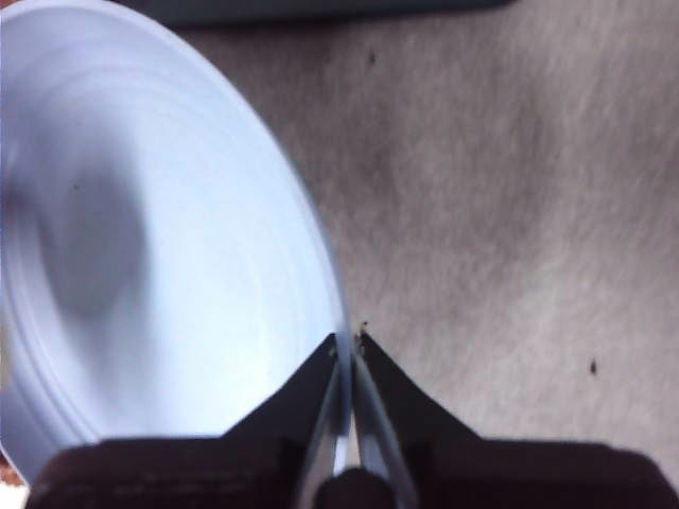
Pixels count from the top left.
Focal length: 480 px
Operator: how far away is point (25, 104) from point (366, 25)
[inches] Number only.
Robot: 5.8
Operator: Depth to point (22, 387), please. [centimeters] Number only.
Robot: 20.5
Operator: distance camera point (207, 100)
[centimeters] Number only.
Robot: 14.2
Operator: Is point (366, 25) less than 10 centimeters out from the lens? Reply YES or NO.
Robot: NO.
